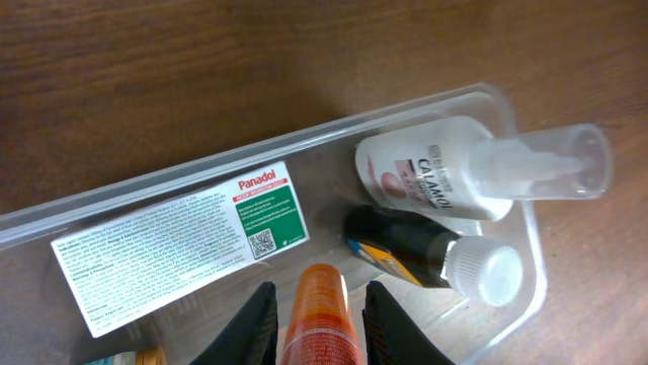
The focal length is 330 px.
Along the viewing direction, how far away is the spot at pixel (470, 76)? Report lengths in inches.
~11.7in
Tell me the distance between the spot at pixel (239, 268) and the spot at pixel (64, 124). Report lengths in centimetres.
~12.4cm
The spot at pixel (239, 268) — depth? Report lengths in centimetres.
~18.3cm
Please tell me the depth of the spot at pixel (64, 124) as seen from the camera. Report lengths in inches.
~7.0in
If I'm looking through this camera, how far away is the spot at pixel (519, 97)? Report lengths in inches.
~12.8in
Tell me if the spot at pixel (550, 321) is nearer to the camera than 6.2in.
no
